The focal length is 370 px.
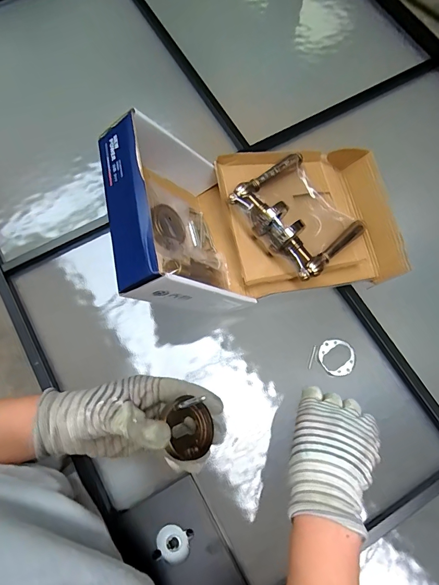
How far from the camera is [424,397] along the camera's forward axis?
1.465ft

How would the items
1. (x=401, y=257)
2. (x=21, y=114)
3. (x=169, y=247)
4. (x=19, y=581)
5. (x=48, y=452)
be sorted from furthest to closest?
(x=21, y=114) → (x=401, y=257) → (x=169, y=247) → (x=48, y=452) → (x=19, y=581)

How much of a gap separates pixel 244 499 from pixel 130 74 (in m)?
1.080

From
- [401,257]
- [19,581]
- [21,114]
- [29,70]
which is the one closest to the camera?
[19,581]

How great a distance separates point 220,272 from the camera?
480mm

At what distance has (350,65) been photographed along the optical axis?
99.4 centimetres

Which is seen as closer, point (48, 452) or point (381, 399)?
point (48, 452)

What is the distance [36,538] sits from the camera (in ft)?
0.783

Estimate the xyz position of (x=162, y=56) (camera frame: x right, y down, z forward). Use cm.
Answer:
(-15.5, -64.5, 101.1)

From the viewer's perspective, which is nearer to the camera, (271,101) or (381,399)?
(381,399)

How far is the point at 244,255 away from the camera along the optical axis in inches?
18.63

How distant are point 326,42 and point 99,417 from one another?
692 mm

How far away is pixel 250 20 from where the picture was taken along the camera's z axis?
0.886 m

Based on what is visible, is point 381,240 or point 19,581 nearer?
point 19,581

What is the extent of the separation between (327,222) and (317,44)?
363 mm

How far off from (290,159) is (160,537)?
0.479 m

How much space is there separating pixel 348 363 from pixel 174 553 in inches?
11.20

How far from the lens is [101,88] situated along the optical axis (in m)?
1.046

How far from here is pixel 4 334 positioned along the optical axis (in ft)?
4.401

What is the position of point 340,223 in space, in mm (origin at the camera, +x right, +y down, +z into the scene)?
(161, -92, 492)

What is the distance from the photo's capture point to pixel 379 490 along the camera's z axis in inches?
16.89

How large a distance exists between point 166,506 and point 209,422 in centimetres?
13.0

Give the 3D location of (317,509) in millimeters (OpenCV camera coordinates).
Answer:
(83, 184, 314)
